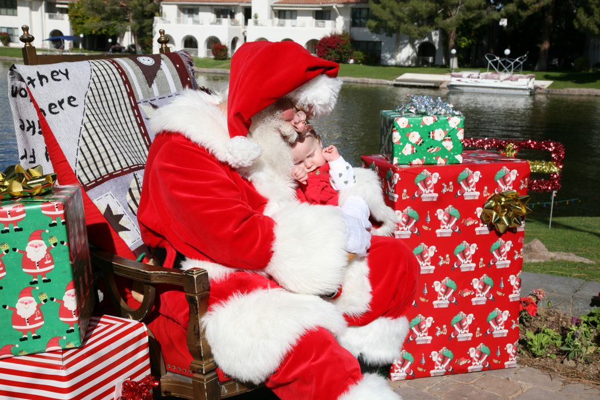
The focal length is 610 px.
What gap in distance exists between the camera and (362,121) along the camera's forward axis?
52.8 ft

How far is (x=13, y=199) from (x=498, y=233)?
216 centimetres

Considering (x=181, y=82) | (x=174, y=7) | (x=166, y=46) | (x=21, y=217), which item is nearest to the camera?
(x=21, y=217)

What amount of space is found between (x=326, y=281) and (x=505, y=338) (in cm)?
138

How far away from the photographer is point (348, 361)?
6.71 feet

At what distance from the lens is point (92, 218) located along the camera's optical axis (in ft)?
8.25

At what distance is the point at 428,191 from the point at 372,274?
1.92 ft

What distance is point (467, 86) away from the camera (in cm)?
2556

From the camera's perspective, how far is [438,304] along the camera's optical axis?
2986 millimetres

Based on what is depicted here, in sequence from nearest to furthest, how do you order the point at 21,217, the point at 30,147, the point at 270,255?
the point at 21,217 → the point at 270,255 → the point at 30,147

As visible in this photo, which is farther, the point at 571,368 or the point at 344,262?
the point at 571,368

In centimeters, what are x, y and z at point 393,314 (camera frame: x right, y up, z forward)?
(39, -48, 254)

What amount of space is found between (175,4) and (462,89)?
2630 centimetres

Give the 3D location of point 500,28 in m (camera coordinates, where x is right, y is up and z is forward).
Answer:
(13.27, 11.39, 40.25)

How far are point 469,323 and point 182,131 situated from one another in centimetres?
176

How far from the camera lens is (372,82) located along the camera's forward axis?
2956 cm

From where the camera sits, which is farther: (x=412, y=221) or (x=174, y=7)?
(x=174, y=7)

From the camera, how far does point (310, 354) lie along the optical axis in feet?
6.62

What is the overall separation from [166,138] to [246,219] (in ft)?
1.50

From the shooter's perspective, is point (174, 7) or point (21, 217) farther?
point (174, 7)

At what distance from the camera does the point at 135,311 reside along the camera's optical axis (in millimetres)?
2277

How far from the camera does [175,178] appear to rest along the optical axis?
2121mm

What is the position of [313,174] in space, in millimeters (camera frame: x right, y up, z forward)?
(58, 113, 2648)
